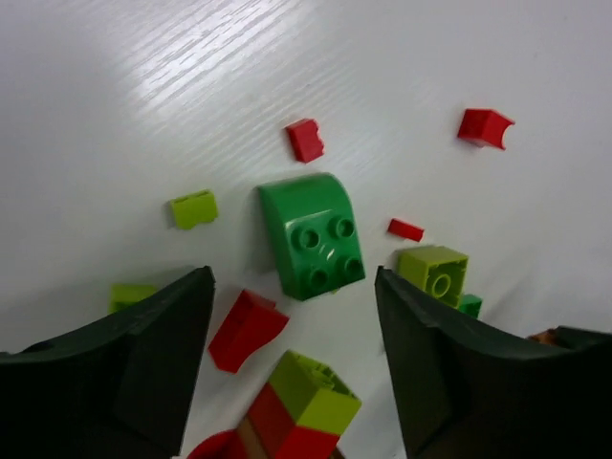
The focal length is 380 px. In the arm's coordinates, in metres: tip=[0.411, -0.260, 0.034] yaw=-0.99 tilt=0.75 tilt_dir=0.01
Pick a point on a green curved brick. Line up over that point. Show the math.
Green curved brick: at (311, 234)
Going straight down, the gripper lands at: (292, 276)
Gap right in the image: about 0.007 m
Gap up in the image: about 0.017 m
Image right, in the arm's axes = (cos(yaw), sin(yaw)) = (cos(-0.99), sin(-0.99)) = (0.549, -0.836)
Image up, in the arm's axes = (-sin(yaw), cos(yaw)) = (0.836, 0.549)
Move = gap right * image right + gap up * image up = 0.007 * (0.549, -0.836) + 0.017 * (0.836, 0.549) = (0.018, 0.003) m
Goal = tip + move = (0.411, -0.260) + (0.018, 0.003) = (0.429, -0.257) m
Distance to move = sqrt(0.018^2 + 0.003^2) = 0.018 m
Lined up already (within 0.02 m)? 0.018 < 0.02, so yes
